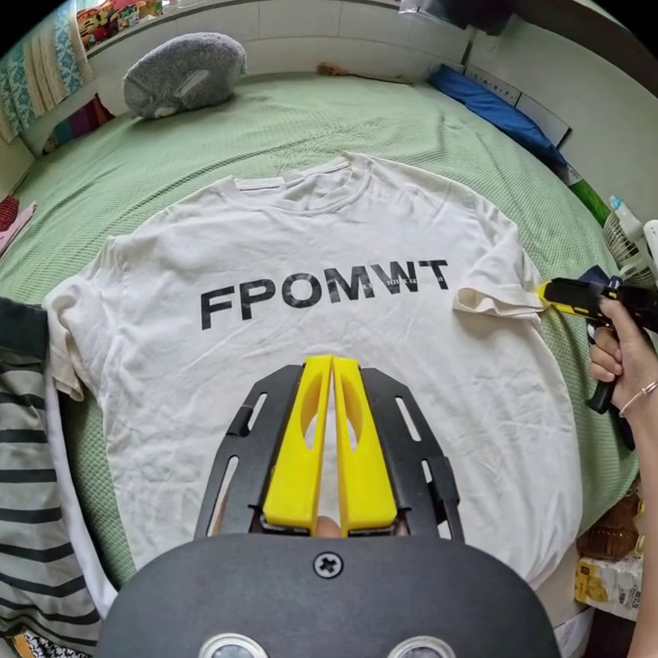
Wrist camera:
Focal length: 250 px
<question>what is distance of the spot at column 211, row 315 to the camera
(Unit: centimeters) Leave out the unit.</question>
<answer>26</answer>
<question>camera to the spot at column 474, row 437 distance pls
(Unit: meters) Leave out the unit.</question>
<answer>0.22</answer>
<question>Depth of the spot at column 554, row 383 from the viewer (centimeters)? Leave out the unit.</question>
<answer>24</answer>
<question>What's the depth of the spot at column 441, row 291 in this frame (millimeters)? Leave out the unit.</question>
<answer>285</answer>
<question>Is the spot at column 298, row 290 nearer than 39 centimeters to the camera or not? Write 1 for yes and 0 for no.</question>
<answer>1</answer>
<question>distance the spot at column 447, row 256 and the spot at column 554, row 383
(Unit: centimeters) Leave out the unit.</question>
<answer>21</answer>
